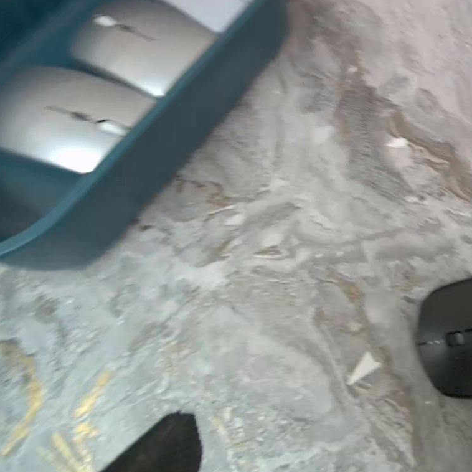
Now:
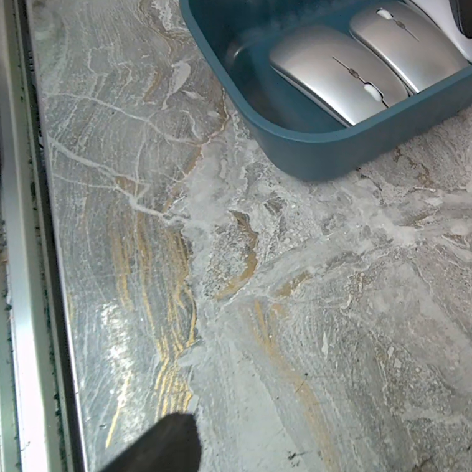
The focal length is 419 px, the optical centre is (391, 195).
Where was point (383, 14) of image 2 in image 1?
[104, 21]
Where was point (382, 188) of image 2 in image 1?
[172, 231]
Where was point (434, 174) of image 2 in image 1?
[229, 187]
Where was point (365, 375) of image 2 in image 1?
[205, 454]
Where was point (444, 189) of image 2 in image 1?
[244, 200]
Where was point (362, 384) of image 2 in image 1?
[203, 465]
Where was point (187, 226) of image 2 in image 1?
out of view
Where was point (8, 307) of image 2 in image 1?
out of view
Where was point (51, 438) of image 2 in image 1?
out of view
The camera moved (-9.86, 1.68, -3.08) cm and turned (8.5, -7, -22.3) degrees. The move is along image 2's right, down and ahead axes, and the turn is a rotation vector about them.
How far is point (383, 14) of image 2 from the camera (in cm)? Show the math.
Same point in image 1: (104, 21)
Lens distortion: small, but non-square pixels can throw off triangulation
Depth by eye ~ 33.2 cm
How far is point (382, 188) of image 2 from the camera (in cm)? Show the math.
Same point in image 1: (172, 231)
Lens distortion: small
With the camera's turn undone = (172, 231) rotated by (-8.5, 7, 22.3) degrees = (222, 216)
Parallax in x = 222 - 382 = -160 px
Pixels from centre = 222 - 391 = -169 px
Depth = (focal length * move right - pixels from centre * move ahead) / parallax = (419 * (-9.86) - (-169) * (-3.08)) / (-160) = (-4131.34 - 520.52) / (-160) = -4651.86 / (-160) = 29.1 cm
